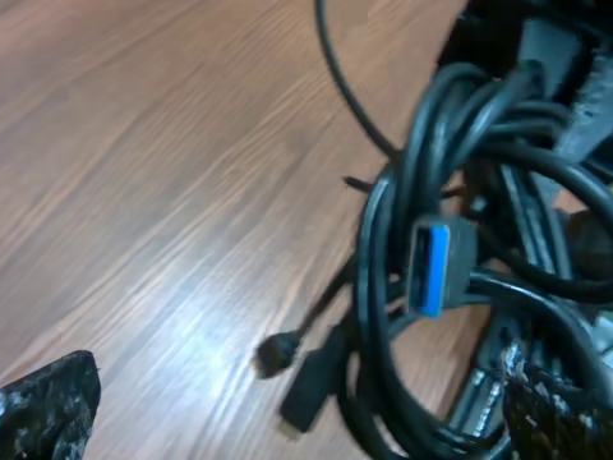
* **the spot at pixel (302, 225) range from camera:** 48.8 centimeters
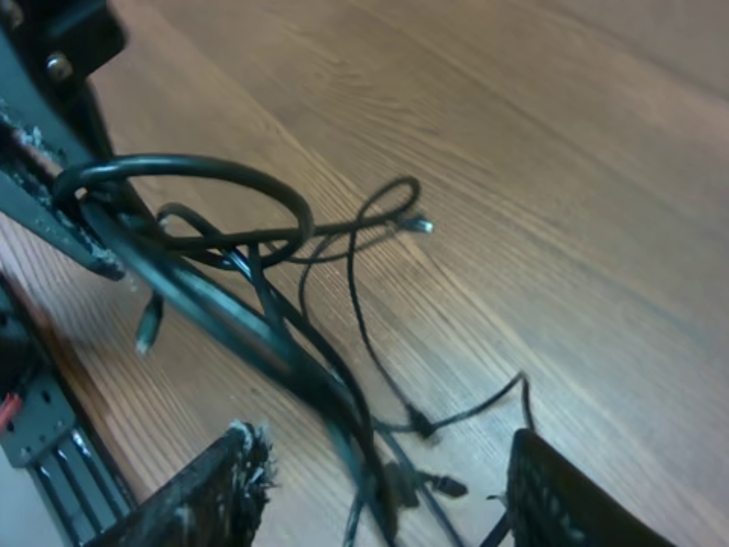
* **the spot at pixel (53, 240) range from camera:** 11.2 centimeters
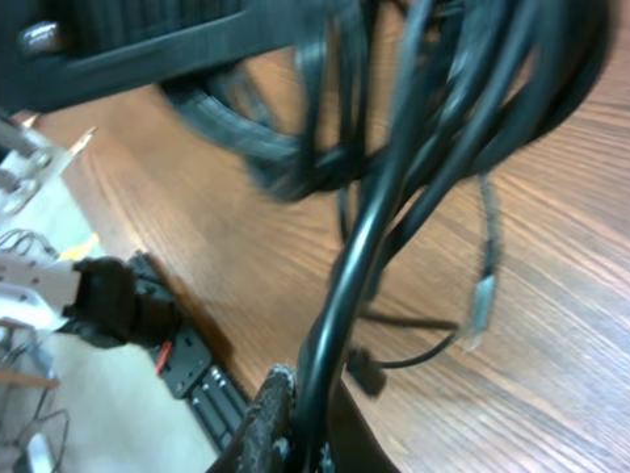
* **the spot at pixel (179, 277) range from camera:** 61.3 centimeters
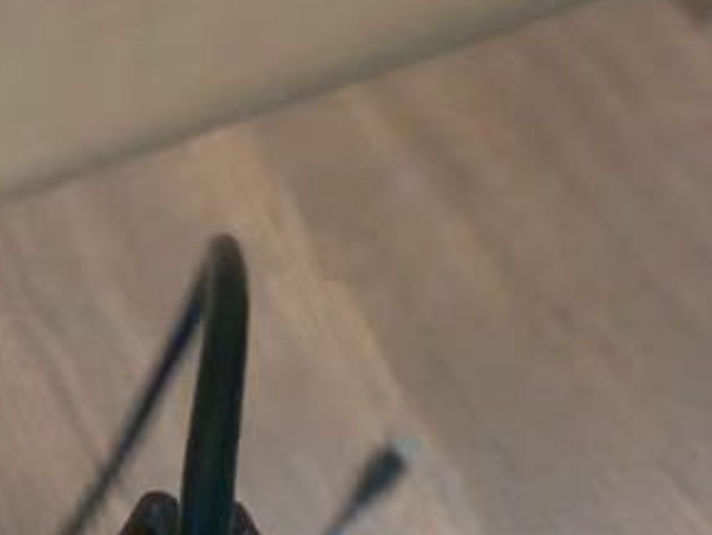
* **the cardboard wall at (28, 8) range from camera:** 35.5 centimeters
